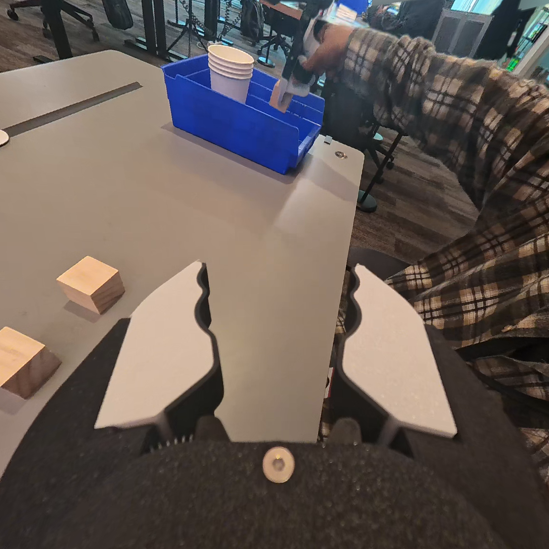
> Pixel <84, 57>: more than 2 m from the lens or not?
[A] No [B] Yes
A
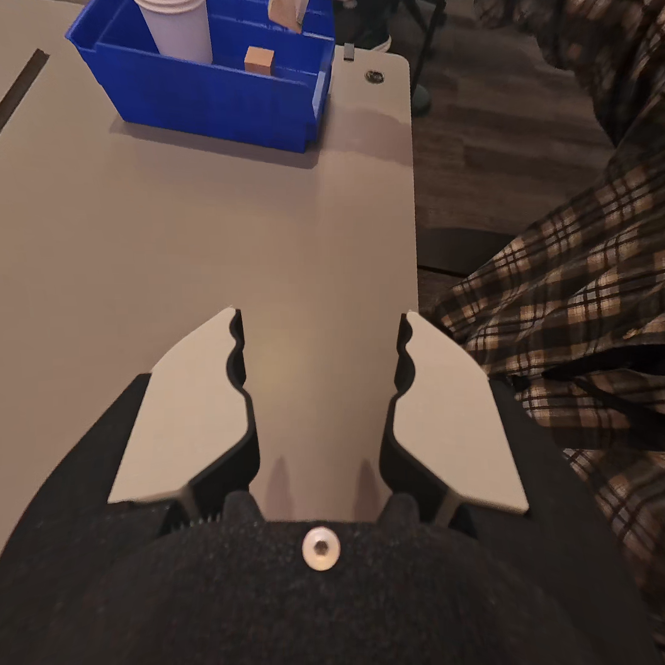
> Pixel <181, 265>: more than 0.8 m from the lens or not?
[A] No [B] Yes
A
